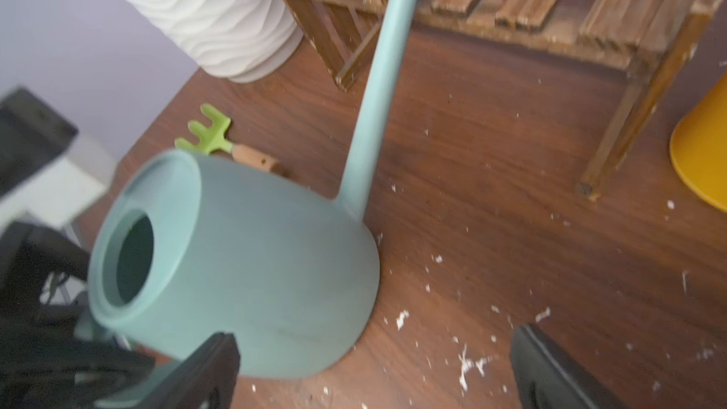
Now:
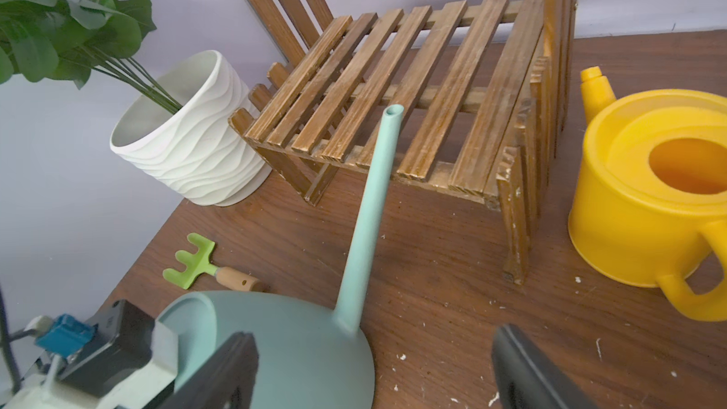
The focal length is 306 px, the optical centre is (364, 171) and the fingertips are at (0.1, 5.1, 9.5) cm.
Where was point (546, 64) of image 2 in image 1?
out of view
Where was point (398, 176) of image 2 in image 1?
[494, 23]
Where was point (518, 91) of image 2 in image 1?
out of view
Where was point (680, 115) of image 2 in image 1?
out of view
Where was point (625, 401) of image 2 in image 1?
[707, 340]
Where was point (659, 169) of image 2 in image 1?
out of view
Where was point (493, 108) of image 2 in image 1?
out of view
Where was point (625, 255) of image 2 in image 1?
out of view
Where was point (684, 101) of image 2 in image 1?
out of view
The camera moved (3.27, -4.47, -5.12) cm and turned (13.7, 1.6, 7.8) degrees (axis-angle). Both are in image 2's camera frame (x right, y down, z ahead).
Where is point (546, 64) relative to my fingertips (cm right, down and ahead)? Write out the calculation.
Same point in image 1: out of view, so can't triangulate
Depth by eye ≈ 19.7 cm
Right of the camera ≈ 11.7 cm
Down from the camera ≈ -6.4 cm
From the fingertips = (right, down, depth) - fingertips = (11.7, -6.4, 19.7) - (0.1, 5.1, 9.5) = (11.6, -11.5, 10.2) cm
Between the fingers? no
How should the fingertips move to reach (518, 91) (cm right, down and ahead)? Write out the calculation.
Same point in image 1: out of view, so can't triangulate
Depth by eye ≈ 22.1 cm
Right of the camera ≈ 11.1 cm
Down from the camera ≈ -5.4 cm
From the fingertips = (right, down, depth) - fingertips = (11.1, -5.4, 22.1) - (0.1, 5.1, 9.5) = (11.0, -10.5, 12.6) cm
Between the fingers? no
